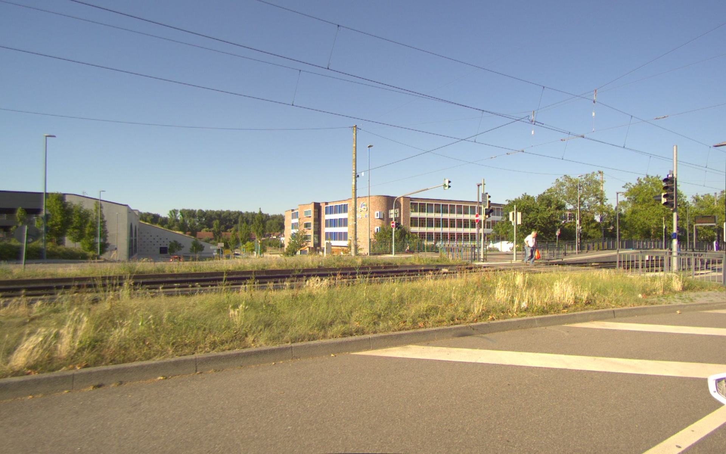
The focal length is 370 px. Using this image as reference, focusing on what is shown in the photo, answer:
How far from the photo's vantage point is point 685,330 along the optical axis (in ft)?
19.2

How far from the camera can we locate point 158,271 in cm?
1161

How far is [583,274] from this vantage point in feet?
32.6

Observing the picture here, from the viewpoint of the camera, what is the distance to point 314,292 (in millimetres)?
6420

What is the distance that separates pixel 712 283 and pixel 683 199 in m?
69.9

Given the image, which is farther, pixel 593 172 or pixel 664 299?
pixel 593 172

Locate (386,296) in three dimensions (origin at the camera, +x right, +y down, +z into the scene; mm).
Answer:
(351, 1071, 6270)

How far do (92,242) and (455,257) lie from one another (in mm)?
49895

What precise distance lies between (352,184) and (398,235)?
1137 centimetres

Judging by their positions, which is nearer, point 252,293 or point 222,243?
point 252,293

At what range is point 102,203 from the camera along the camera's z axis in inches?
3045

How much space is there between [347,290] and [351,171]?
1158 inches

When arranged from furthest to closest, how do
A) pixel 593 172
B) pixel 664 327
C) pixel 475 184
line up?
pixel 593 172 > pixel 475 184 > pixel 664 327

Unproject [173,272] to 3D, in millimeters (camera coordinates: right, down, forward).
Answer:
(-6082, 1290, 11773)

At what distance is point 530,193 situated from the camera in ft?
179

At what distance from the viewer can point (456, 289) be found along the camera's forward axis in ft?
24.0

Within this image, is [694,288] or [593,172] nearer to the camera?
[694,288]

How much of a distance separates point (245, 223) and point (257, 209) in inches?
343

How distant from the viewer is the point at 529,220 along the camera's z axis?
182 feet

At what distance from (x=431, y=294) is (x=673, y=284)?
24.0 ft

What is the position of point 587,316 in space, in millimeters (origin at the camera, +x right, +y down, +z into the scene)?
(3910, 1465, 6552)

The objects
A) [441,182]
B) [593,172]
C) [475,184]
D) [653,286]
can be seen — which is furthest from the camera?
[593,172]

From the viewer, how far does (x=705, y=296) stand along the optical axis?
8.25 meters
